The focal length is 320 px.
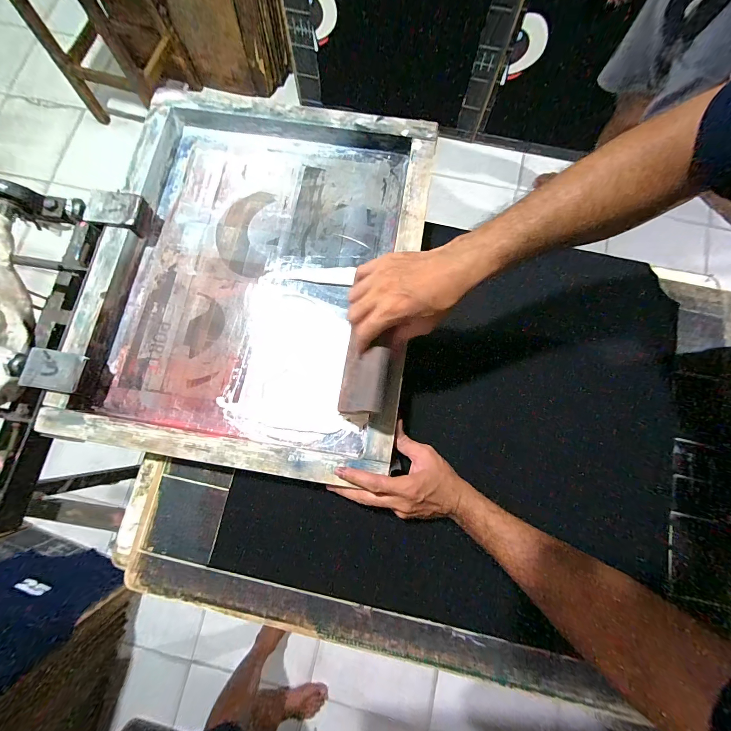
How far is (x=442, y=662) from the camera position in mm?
398

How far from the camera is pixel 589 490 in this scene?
48.3cm

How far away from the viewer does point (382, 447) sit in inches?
15.86

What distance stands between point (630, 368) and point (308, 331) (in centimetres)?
51.0

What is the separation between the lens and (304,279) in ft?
1.624

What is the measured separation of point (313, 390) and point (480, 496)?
260 mm

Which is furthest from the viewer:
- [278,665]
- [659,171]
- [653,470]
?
[278,665]

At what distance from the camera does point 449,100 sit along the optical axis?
4.183 feet

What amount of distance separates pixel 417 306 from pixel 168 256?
0.424 meters

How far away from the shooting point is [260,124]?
1.762 feet

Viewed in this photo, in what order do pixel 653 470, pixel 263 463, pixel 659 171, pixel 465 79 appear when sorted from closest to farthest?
pixel 659 171 → pixel 263 463 → pixel 653 470 → pixel 465 79

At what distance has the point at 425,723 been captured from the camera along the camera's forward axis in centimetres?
107.2

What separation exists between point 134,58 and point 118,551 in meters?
1.779

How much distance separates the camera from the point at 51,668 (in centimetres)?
91.1

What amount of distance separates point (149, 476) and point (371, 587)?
1.127ft

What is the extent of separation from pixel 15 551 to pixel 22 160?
165.4cm

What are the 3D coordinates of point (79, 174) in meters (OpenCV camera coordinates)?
(-1.324, -0.887, 1.480)

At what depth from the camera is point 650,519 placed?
43.7 centimetres

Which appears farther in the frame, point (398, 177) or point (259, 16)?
point (259, 16)

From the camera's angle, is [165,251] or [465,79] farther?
[465,79]

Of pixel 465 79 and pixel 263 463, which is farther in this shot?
pixel 465 79

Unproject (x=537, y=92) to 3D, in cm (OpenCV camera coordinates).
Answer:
(65.5, -103.8, 121.4)

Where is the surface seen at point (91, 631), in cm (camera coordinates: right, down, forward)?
(-85.8, 83.3, 100.0)
